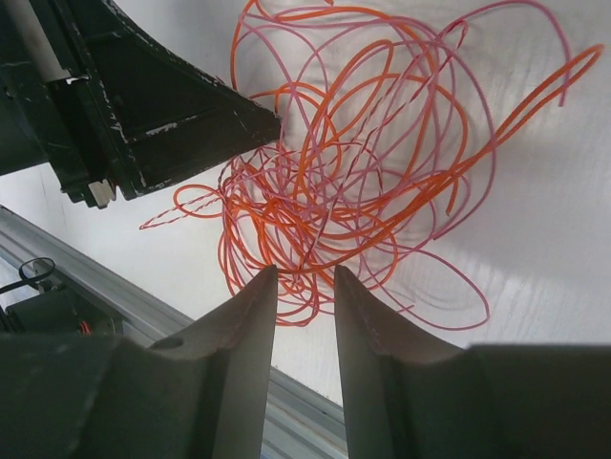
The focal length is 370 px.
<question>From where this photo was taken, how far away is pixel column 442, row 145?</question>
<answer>17.1 centimetres</answer>
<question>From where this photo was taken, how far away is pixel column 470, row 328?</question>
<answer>18.6 centimetres</answer>
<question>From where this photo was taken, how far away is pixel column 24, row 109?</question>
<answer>13.1 centimetres</answer>
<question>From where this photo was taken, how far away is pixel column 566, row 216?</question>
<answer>15.2 centimetres</answer>
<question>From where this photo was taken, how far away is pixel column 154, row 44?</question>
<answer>15.7 centimetres</answer>
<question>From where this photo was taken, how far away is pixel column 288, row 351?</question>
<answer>26.6 centimetres</answer>
